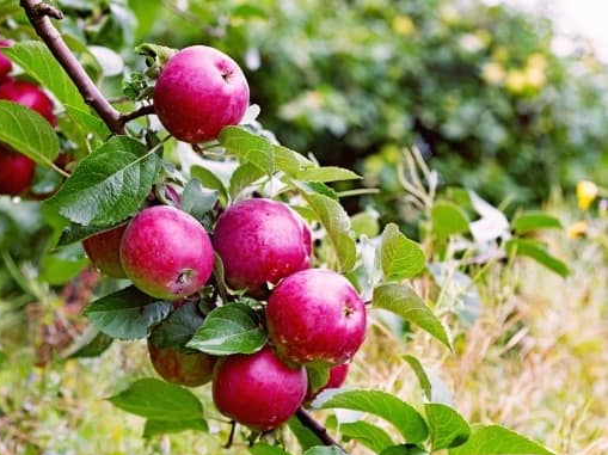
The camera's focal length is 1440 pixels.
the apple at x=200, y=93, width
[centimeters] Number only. 6.9
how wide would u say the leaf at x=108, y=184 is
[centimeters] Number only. 5.4
